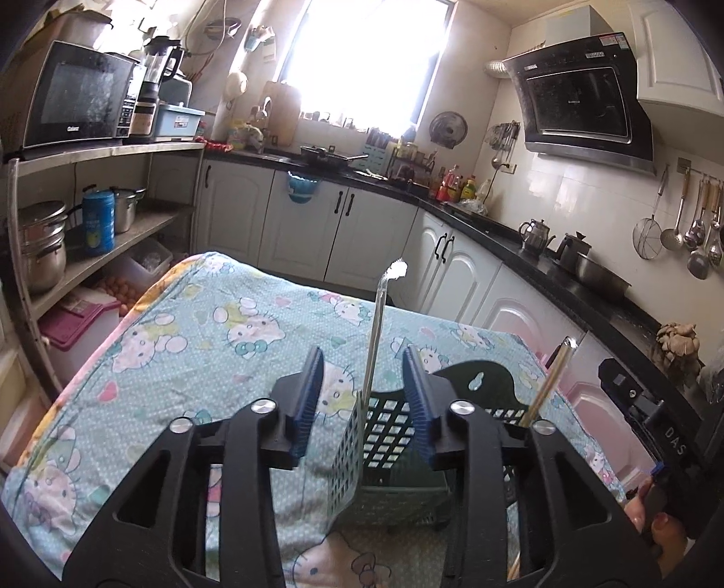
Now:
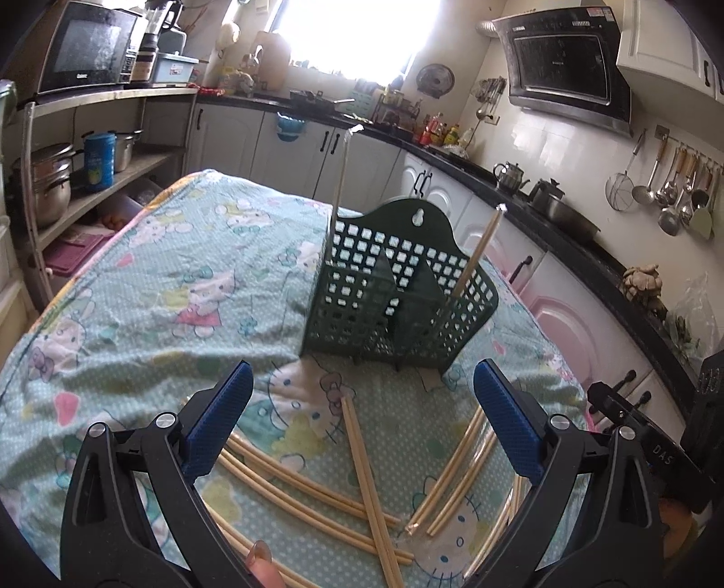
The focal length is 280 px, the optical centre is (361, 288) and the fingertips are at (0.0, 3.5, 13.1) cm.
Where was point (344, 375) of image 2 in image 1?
[378, 554]
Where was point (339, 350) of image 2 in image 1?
[372, 527]
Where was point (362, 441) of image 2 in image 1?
out of view
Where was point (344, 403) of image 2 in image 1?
[378, 585]
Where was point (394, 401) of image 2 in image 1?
[433, 570]
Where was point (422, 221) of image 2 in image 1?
[481, 384]
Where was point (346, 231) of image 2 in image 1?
[381, 406]
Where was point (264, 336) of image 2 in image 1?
[283, 517]
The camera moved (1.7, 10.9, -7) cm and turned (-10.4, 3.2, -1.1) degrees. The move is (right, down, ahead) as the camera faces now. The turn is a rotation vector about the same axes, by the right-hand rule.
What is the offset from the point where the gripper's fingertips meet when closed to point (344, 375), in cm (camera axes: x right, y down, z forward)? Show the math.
Same point in image 1: (378, 554)
Lens distortion: too large to triangulate
Depth ~ 26.6 cm
Right of the camera ~ -1.7 cm
Down from the camera ~ 8.5 cm
Offset = (right, down, depth) - fingertips = (-1.7, 8.5, 26.6) - (0.0, 3.5, 13.1) = (-1.7, 5.0, 13.5) cm
Between the fingers? no
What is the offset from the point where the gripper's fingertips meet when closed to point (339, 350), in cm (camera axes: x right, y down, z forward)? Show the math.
Same point in image 1: (372, 527)
Lens distortion: too large to triangulate
Depth ~ 28.0 cm
Right of the camera = (x - centre x) * depth / focal length = (339 - 361) * 28.0 / 280 = -2.2 cm
Down from the camera = (y - centre y) * depth / focal length = (350 - 288) * 28.0 / 280 = 6.2 cm
Offset = (right, down, depth) - fingertips = (-2.2, 6.2, 28.0) - (0.0, 3.5, 13.1) = (-2.2, 2.7, 14.9) cm
Between the fingers? no
